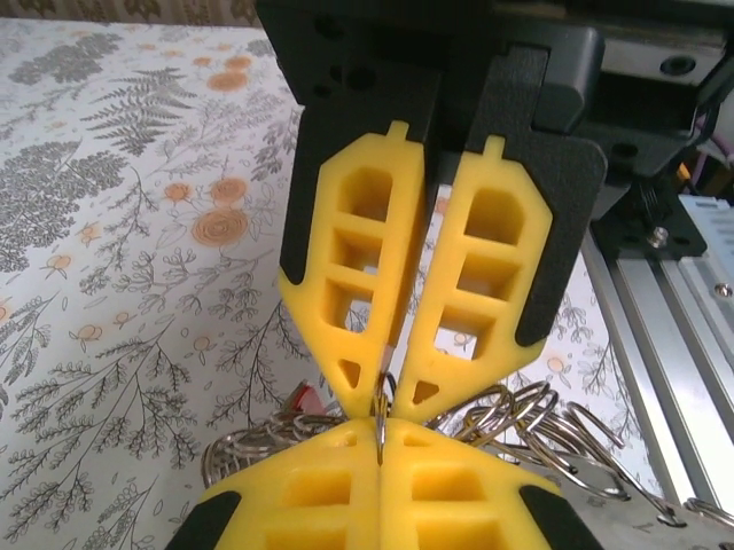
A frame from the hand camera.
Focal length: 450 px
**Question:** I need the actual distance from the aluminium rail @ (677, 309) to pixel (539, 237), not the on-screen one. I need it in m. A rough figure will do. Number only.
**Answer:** 0.25

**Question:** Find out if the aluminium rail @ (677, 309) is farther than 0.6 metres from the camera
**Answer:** nope

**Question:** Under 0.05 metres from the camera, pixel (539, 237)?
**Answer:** nope

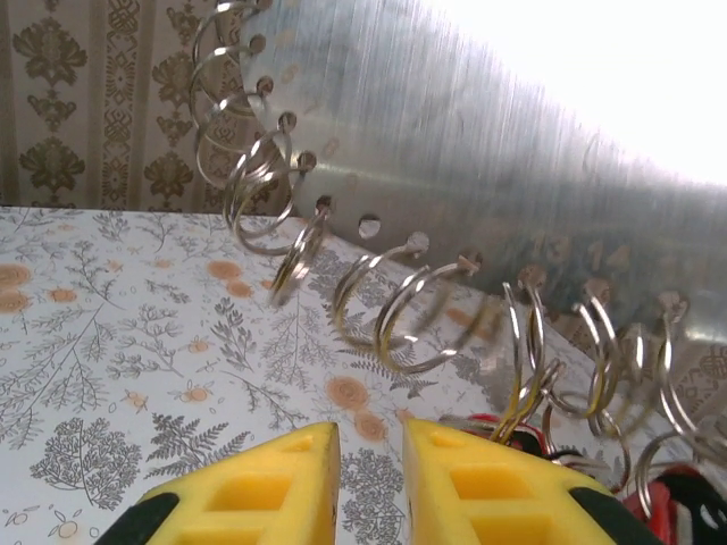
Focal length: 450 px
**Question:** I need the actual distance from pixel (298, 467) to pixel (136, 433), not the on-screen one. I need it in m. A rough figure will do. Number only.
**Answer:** 0.30

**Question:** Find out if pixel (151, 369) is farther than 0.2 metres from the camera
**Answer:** yep

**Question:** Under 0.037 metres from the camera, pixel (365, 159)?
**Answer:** nope

